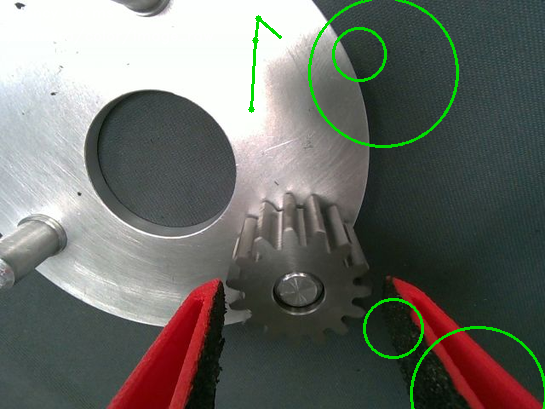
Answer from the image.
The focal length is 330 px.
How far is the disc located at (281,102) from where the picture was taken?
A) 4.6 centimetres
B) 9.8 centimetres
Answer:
B
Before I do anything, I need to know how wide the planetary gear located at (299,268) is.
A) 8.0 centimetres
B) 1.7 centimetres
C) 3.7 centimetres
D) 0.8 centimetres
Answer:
C
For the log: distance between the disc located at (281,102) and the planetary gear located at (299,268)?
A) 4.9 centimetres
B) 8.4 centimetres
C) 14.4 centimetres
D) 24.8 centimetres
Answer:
A
